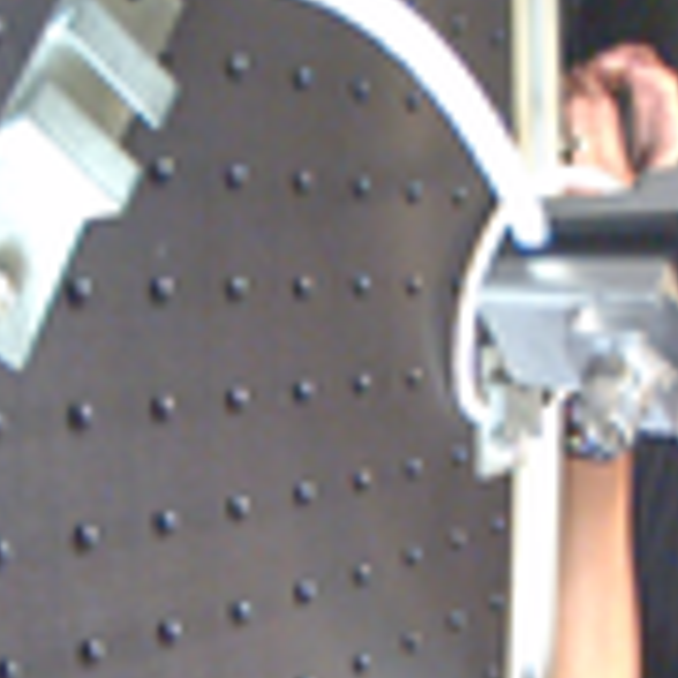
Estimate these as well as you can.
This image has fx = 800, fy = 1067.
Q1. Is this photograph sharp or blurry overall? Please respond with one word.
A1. Blurry

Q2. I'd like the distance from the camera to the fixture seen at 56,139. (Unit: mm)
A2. 168mm

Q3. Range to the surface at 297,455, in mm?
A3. 250mm

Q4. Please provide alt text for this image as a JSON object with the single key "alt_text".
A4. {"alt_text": "A blurry view of a dark panel with rows of small round dots, with pale metal hardware at the upper left, a curved white cable, and grey metal hardware at the right in front of a person's arm."}

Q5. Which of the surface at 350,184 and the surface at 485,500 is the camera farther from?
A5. the surface at 485,500

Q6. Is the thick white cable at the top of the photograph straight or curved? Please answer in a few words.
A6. It is curved.

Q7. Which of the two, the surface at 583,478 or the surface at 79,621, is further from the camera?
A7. the surface at 583,478

